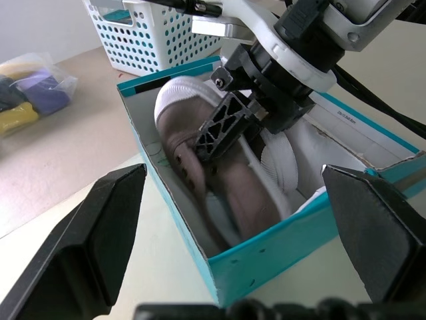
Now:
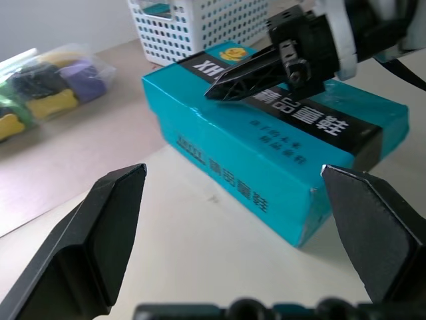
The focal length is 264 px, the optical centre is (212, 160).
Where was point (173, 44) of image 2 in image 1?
[137, 50]
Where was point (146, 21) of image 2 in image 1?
[107, 28]
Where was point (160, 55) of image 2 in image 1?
[125, 62]
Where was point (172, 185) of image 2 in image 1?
hidden
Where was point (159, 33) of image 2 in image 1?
[122, 39]
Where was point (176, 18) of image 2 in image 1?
[137, 24]
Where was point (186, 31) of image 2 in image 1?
[148, 37]
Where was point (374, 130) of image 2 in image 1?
moved
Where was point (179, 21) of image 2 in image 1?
[140, 27]
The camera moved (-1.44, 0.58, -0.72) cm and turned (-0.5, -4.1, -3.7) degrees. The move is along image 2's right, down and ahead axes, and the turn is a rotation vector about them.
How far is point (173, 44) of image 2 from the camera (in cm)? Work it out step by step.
Match in image 1: (137, 50)
Lens distortion: small
Corrected for the turn = (137, 50) rotated by (0.5, 4.1, 3.7) degrees = (164, 45)
Parallax in x = 164 - 173 = -9 px, too small to triangulate
Depth by eye ≈ 44.2 cm
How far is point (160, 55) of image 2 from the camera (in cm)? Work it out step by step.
Match in image 1: (125, 62)
Lens distortion: small
Corrected for the turn = (125, 62) rotated by (0.5, 4.1, 3.7) degrees = (152, 57)
Parallax in x = 152 - 160 = -8 px, too small to triangulate
Depth by eye ≈ 48.5 cm
